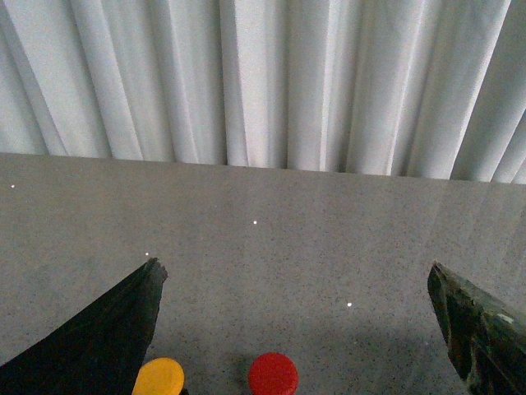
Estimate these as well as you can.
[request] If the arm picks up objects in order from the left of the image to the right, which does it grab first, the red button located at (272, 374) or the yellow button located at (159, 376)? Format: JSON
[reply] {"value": "the yellow button"}
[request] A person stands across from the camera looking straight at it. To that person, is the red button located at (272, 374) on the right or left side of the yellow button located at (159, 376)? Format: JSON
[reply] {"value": "left"}
